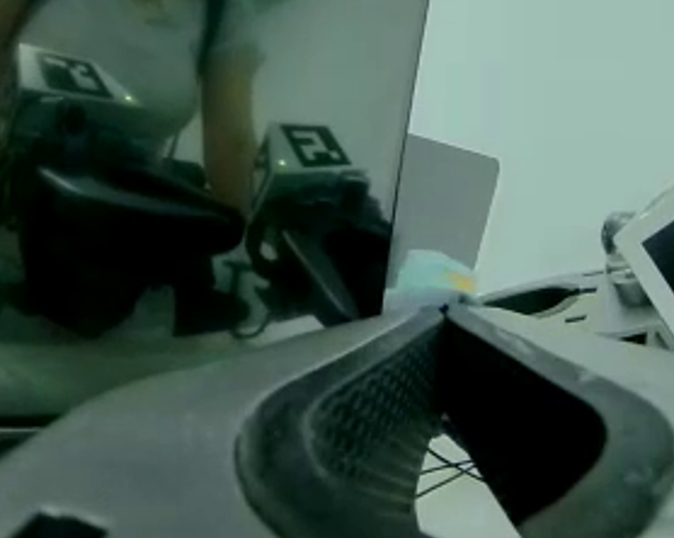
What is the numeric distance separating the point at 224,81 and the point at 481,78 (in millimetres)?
1606

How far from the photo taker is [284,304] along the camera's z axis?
0.561ft

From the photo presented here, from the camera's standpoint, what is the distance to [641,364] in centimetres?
6.7

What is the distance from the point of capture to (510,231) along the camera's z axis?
1.354 meters

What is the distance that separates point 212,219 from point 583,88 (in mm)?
1415

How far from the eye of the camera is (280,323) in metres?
0.172

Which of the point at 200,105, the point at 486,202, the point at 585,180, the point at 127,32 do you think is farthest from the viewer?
the point at 585,180

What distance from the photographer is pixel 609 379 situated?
66mm

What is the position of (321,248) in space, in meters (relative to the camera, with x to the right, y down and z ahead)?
(-0.007, -0.009, 0.173)

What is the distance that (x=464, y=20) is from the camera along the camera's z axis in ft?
4.600

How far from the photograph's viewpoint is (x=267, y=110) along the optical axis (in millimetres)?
135

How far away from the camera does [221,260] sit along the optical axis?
14.7cm

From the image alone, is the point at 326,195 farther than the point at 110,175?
Yes

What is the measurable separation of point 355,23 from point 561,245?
1319mm

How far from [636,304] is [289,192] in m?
0.147

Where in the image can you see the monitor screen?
(69,6)

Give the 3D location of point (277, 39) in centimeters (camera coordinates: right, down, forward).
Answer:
(-2.8, -8.6, 12.6)

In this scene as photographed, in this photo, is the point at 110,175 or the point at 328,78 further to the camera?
the point at 328,78
